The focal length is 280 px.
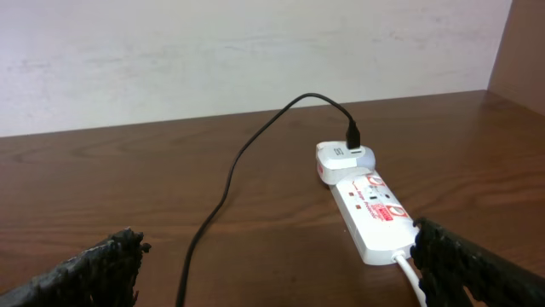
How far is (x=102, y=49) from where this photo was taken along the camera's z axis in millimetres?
527

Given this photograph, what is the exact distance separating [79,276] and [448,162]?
1.505 feet

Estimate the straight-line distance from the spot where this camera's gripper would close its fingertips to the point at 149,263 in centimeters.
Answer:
25.1

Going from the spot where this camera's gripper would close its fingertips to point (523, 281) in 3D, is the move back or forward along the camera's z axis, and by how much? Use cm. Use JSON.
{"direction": "back", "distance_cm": 3.7}

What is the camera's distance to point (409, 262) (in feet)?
0.862

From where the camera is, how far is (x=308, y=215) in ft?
1.103

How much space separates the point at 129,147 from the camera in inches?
20.38

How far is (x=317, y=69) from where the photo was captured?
590 mm

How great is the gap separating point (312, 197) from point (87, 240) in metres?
0.281

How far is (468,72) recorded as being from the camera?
2.052 feet

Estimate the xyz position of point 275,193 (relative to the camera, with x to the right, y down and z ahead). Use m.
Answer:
(0.007, 0.056, 0.376)

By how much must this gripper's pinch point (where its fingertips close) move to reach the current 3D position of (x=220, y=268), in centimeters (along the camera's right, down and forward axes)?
(-5.1, 8.4, 18.8)

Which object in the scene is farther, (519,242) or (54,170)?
(54,170)

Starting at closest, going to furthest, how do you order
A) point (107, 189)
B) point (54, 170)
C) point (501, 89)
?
1. point (107, 189)
2. point (54, 170)
3. point (501, 89)

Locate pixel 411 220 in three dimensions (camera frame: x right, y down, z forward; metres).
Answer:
(0.149, 0.072, 0.288)

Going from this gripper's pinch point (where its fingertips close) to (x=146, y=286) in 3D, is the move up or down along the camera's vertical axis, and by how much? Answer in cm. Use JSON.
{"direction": "down", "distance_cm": 9.8}

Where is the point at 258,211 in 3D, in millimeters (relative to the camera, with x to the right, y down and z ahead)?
(-14, 75, 348)

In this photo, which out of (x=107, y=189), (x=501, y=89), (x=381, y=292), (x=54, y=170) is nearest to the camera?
(x=381, y=292)

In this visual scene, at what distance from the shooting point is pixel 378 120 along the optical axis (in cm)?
53.4

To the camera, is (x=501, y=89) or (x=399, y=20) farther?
(x=501, y=89)

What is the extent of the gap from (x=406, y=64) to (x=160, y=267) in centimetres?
60.7

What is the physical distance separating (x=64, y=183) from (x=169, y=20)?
336mm

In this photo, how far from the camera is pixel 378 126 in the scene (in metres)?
0.514

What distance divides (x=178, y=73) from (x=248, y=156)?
0.816 ft

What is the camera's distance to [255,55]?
56.2cm

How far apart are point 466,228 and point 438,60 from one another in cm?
44.8
